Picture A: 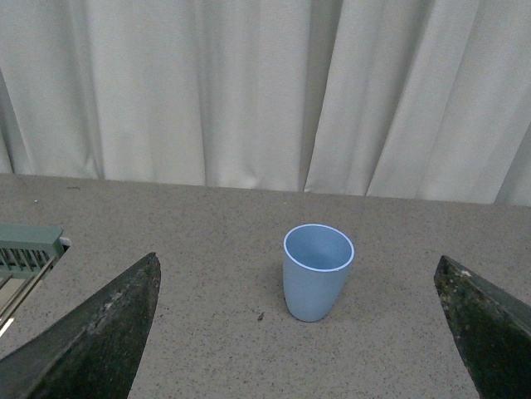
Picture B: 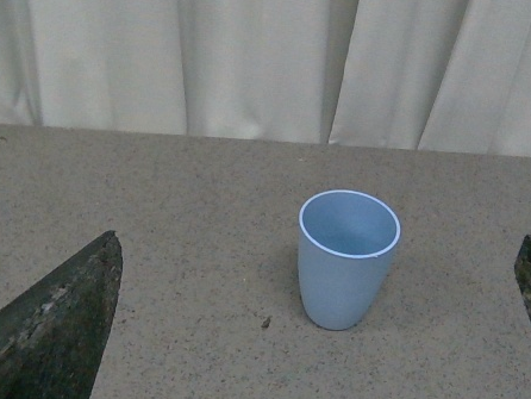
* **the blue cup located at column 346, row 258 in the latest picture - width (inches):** 2.9
